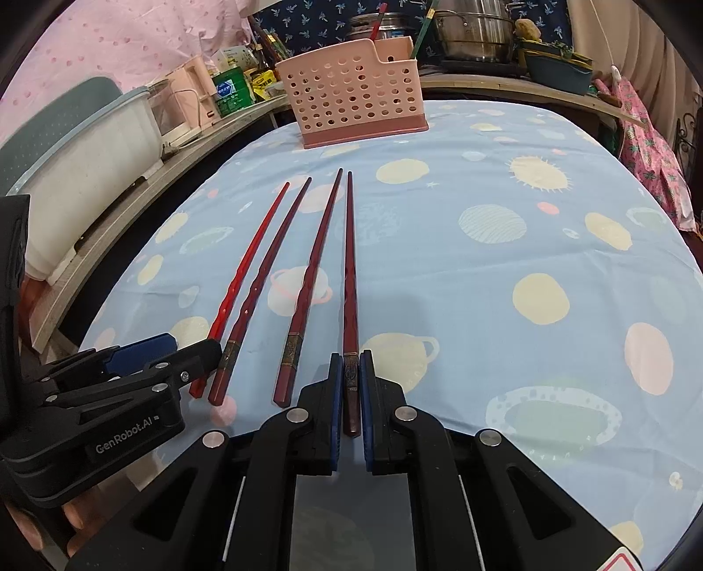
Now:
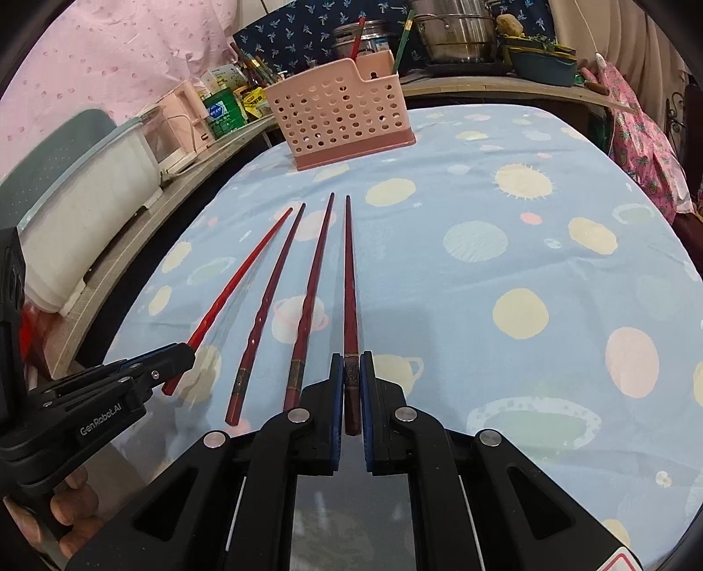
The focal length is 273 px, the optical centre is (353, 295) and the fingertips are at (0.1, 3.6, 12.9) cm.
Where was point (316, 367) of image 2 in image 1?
[315, 343]
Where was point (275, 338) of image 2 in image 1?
[270, 309]
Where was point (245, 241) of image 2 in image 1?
[244, 212]
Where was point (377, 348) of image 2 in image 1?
[386, 327]
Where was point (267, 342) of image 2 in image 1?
[261, 314]
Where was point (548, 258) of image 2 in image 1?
[567, 248]
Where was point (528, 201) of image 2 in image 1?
[545, 192]
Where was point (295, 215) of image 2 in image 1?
[300, 188]
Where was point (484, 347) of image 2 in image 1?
[504, 331]
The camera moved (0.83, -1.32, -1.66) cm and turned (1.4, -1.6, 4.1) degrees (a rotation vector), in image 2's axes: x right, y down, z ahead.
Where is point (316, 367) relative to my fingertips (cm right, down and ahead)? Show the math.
Same point in image 1: (315, 343)
Lens distortion: too large to triangulate
Depth ≈ 15.9 cm
Right of the camera ≈ -2.3 cm
Down from the camera ≈ 4.3 cm
Offset = (right, down, depth) − fingertips = (-2.3, 4.3, 15.9) − (0.1, 3.6, 12.9) = (-2.4, 0.7, 3.0) cm
Would the fingertips close on that exact spot? no
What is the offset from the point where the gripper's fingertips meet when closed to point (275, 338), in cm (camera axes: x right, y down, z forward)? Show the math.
Same point in image 1: (270, 309)
Lens distortion: small
Without the rotation = (270, 309) rotated by (-1.4, 1.6, -4.1) degrees = (280, 321)
Disparity in y = 321 − 338 = -17 px
Pixels from centre = 321 − 295 = 26 px
Depth = (focal length × move down − pixels from centre × move ahead) ÷ disparity = (273 × (-1.32) − 26 × (-1.66)) ÷ (-17) = (-360.36 − (-43.16)) ÷ (-17) = -317.2 ÷ (-17) = 18.7 cm
Right of the camera ≈ -5.5 cm
Down from the camera ≈ 3.1 cm
Offset = (right, down, depth) − fingertips = (-5.5, 3.1, 18.7) − (0.1, 3.6, 12.9) = (-5.6, -0.5, 5.8) cm
Would the fingertips close on that exact spot? no
